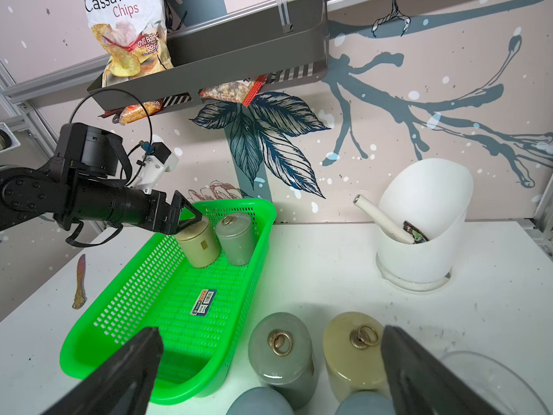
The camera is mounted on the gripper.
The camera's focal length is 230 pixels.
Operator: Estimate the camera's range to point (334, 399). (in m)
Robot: About 0.306 meters.
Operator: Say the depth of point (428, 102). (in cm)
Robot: About 45.5 centimeters.
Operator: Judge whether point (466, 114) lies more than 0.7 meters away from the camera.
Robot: No.
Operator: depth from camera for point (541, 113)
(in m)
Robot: About 0.429 meters.
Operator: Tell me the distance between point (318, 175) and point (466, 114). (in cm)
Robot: About 30.2 centimeters.
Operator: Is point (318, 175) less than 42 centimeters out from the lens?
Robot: No.
